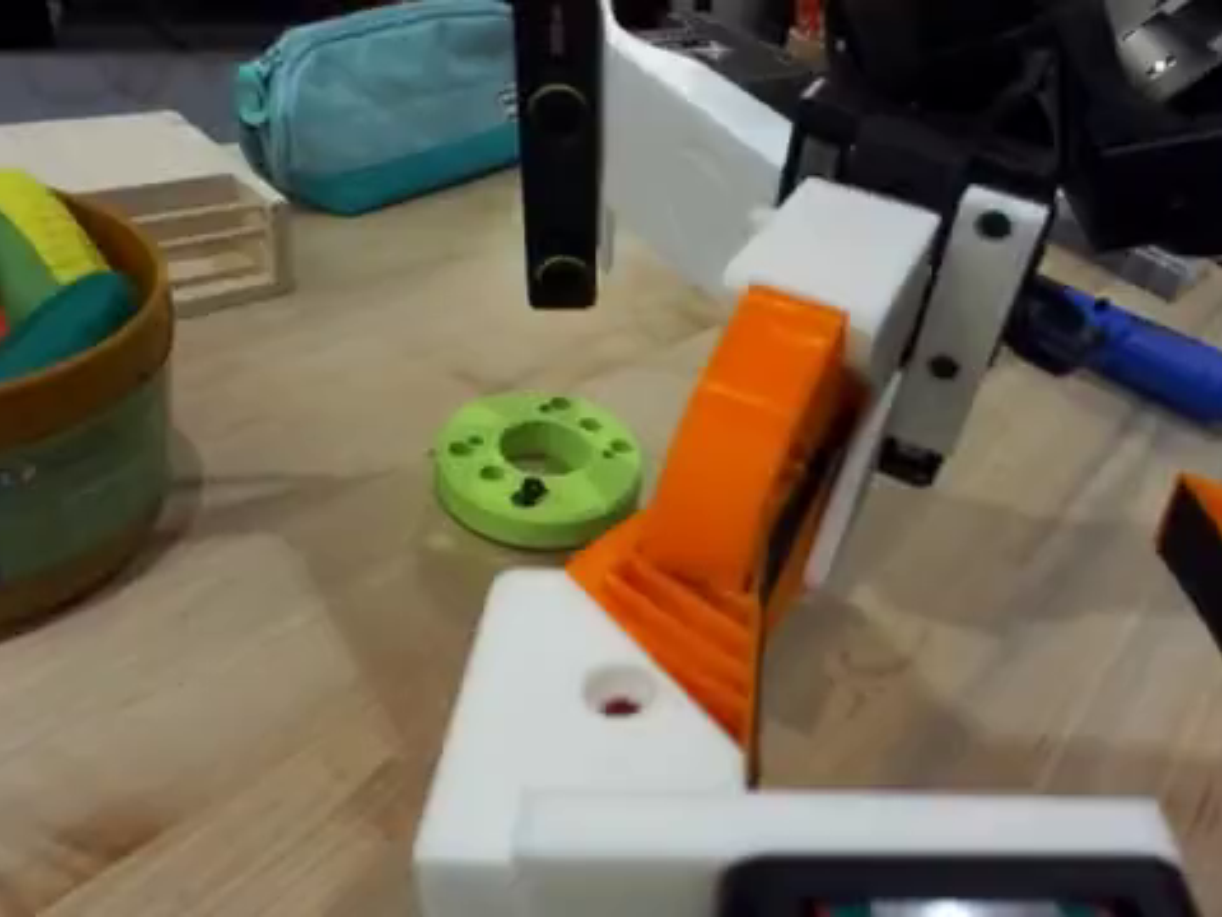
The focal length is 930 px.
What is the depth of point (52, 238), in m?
0.300
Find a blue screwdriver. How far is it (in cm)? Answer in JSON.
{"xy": [1113, 332], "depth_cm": 61.1}
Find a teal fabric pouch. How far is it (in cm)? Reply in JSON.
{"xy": [378, 92], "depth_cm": 55.3}
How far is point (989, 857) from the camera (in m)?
0.081
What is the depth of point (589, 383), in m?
0.482
